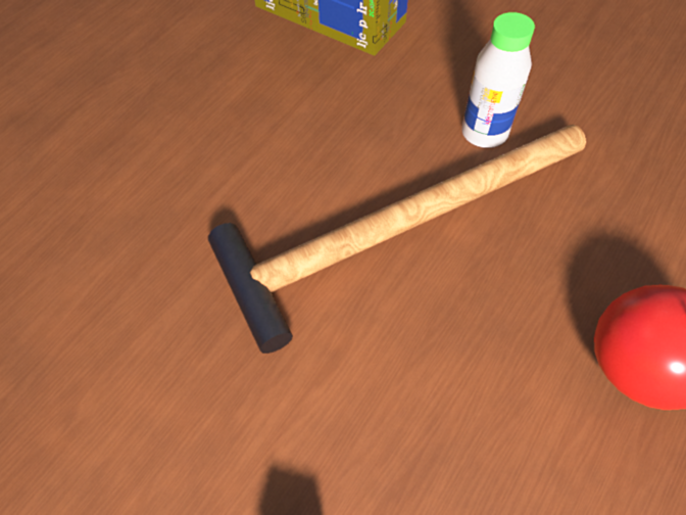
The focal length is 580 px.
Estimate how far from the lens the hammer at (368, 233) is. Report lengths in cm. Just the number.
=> 46
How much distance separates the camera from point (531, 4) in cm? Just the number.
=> 64
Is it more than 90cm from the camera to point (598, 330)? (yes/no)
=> no
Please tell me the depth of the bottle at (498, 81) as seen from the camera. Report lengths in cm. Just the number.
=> 47
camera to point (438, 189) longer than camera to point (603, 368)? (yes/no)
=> yes
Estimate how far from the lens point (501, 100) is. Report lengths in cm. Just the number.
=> 49
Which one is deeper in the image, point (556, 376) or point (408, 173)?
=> point (408, 173)
